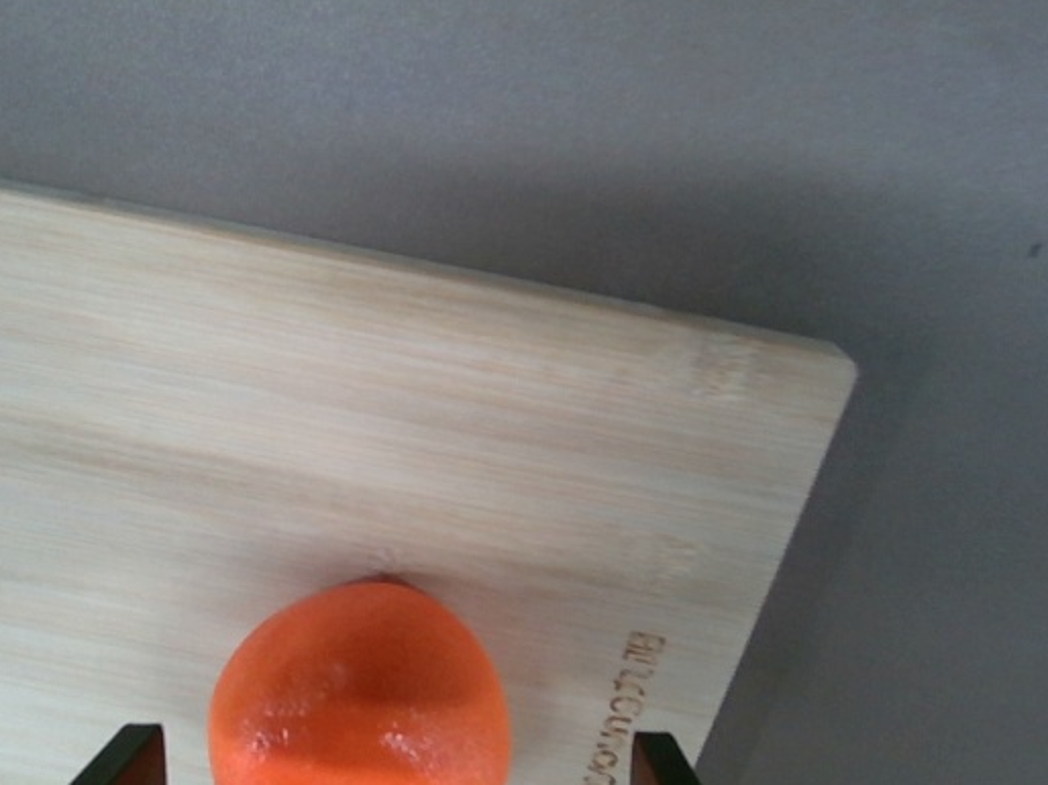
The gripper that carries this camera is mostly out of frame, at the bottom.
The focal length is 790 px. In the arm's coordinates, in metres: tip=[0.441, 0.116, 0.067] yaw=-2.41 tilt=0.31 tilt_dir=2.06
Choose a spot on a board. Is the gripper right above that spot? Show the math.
Board: at (113, 431)
Spot straight below the gripper: (406, 731)
Gap right in the image ≈ -0.080 m
Gap up in the image ≈ 0.054 m
Image right, in the arm's axes = (cos(yaw), sin(yaw)) = (cos(-2.41), sin(-2.41)) = (-0.744, -0.668)
Image up, in the arm's axes = (-sin(yaw), cos(yaw)) = (0.668, -0.744)
Move = gap right · image right + gap up · image up = -0.080 · (-0.744, -0.668) + 0.054 · (0.668, -0.744) = (0.096, 0.013) m
New position = tip + move = (0.441, 0.116) + (0.096, 0.013) = (0.537, 0.129) m
Length of the move = √(0.096² + 0.013²) = 0.097 m
Lined up (within 0.02 m)? 0.097 ≥ 0.02, so no
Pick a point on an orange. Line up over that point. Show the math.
Orange: at (357, 722)
Spot straight below the gripper: (406, 731)
Gap right in the image ≈ -0.011 m
Gap up in the image ≈ 0.002 m
Image right, in the arm's axes = (cos(yaw), sin(yaw)) = (cos(-2.41), sin(-2.41)) = (-0.744, -0.668)
Image up, in the arm's axes = (-sin(yaw), cos(yaw)) = (0.668, -0.744)
Move = gap right · image right + gap up · image up = -0.011 · (-0.744, -0.668) + 0.002 · (0.668, -0.744) = (0.010, 0.006) m
New position = tip + move = (0.441, 0.116) + (0.010, 0.006) = (0.451, 0.122) m
Length of the move = √(0.010² + 0.006²) = 0.012 m
Lined up before the move (within 0.02 m)? 0.012 < 0.02, so yes
